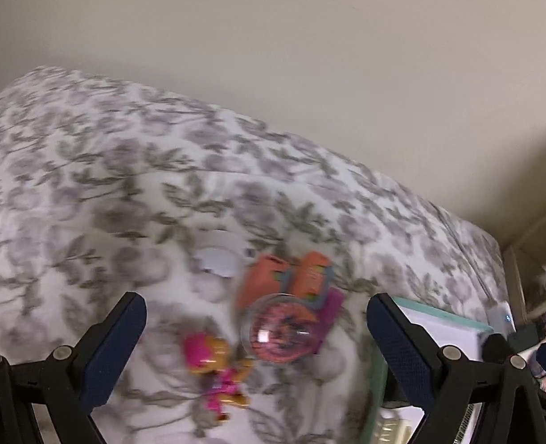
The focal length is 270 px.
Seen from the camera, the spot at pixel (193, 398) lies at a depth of 8 in.
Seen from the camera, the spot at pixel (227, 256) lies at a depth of 12 in.
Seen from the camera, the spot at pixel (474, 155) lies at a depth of 16 in.
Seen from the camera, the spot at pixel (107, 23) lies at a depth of 15 in.
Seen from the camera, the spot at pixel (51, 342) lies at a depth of 7 in.
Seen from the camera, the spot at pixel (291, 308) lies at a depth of 9 in.
